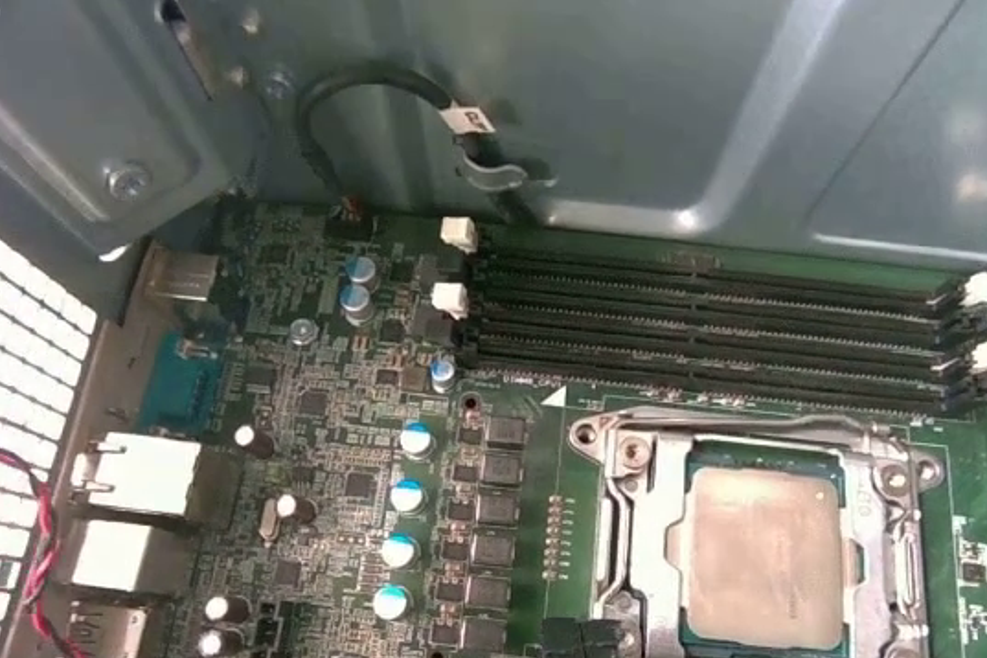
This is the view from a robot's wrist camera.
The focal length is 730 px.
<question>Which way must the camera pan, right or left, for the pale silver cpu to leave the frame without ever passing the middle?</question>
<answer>left</answer>
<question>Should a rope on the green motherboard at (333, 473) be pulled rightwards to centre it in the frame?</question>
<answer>yes</answer>
